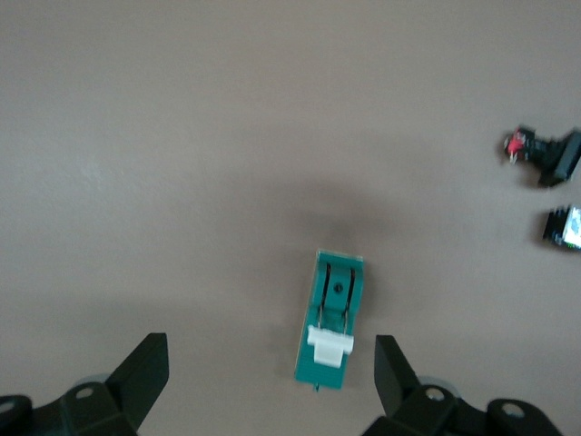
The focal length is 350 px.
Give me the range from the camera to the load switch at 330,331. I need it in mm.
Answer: 303 mm
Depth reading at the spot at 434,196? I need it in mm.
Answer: 354 mm
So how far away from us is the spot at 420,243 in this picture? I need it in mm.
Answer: 350 mm
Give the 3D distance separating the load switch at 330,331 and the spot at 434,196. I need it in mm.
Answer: 170 mm
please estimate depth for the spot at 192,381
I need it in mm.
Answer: 342 mm
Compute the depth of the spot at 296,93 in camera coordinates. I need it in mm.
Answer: 368 mm
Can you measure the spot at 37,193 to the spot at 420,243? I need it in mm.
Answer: 397 mm
